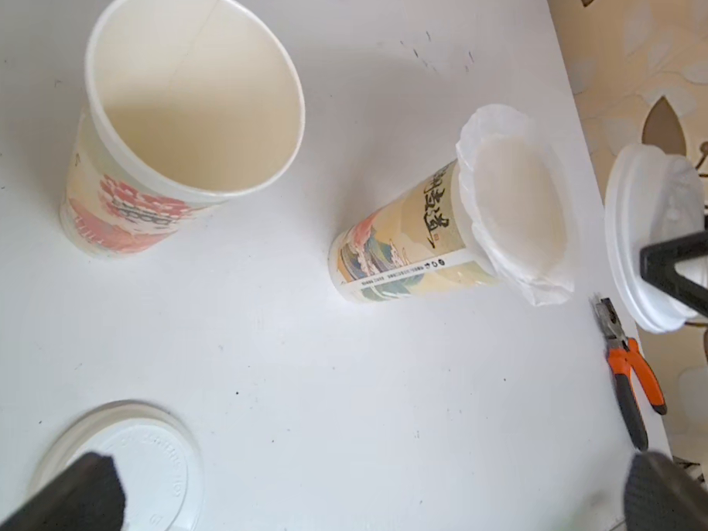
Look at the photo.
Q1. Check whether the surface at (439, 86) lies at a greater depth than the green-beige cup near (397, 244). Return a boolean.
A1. true

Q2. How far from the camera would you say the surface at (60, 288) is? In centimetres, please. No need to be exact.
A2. around 31 centimetres

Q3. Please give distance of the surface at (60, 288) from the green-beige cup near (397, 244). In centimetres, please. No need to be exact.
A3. around 20 centimetres

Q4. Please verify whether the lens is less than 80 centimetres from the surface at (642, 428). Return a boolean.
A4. true

